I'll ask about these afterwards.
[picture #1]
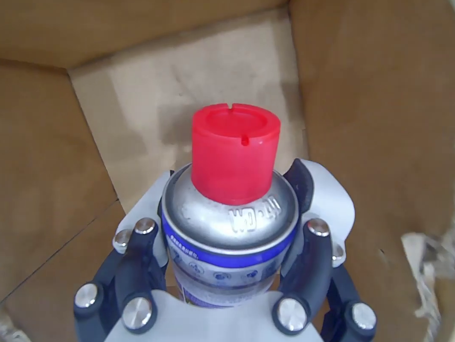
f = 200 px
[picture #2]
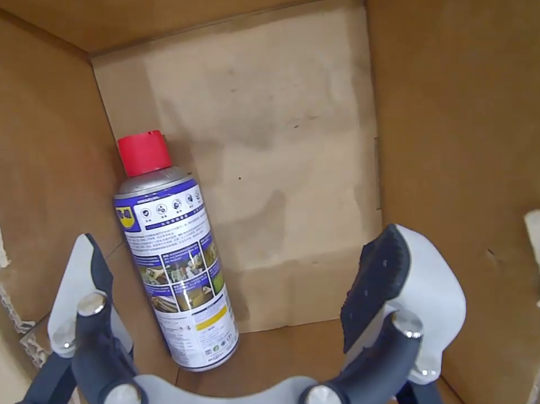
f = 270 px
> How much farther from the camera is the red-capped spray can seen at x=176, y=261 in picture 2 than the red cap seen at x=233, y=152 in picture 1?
0.127 m
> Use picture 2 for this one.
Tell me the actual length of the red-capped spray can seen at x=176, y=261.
0.193 m
